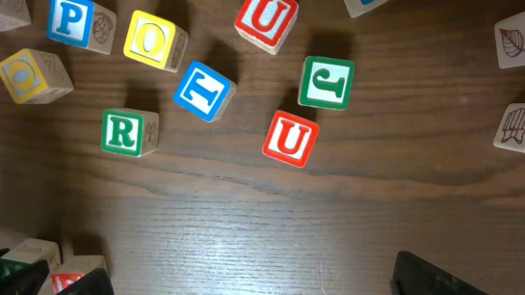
the green-lettered cube near x=328, y=72 width (real): 0.031 metres
